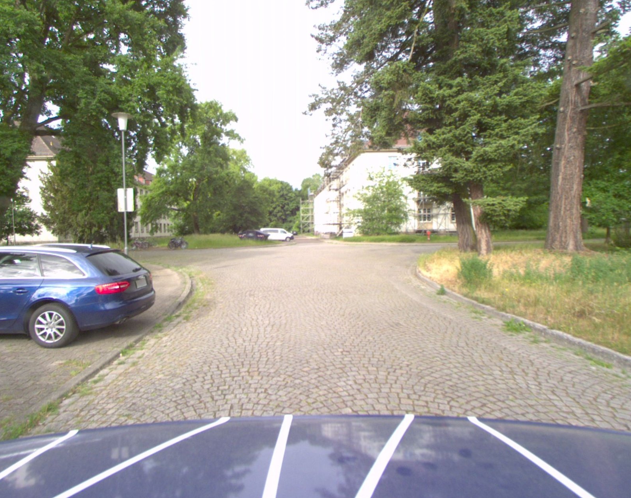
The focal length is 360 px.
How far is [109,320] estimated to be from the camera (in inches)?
191

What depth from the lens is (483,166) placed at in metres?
12.0

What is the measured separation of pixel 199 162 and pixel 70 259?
48.9m

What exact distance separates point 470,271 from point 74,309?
7943 millimetres

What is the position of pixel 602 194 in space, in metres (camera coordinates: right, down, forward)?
(9.45, -1.82, 12.62)

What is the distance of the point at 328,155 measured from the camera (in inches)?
682

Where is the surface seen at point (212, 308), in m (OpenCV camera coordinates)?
(-2.40, 1.36, 8.16)

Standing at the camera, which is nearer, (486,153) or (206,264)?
(486,153)

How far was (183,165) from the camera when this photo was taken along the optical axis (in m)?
50.7

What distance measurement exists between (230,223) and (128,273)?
6560 cm

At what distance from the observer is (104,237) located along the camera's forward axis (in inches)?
1545

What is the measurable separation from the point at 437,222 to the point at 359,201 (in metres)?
12.5

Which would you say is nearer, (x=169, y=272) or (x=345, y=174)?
(x=169, y=272)

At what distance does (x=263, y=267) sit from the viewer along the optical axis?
52.5 ft

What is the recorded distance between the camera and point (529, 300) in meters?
7.07

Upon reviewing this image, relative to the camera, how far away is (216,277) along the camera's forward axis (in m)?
13.2

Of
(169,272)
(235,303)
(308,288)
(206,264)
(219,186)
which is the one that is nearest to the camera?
(235,303)

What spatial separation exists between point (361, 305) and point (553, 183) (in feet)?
31.0

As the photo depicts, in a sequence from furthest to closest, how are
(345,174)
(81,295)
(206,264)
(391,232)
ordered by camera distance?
(345,174) > (391,232) > (206,264) > (81,295)

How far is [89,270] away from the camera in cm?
501

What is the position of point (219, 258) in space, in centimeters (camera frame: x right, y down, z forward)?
(-595, 59, 2155)

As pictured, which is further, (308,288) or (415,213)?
(415,213)

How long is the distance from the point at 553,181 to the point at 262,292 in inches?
427
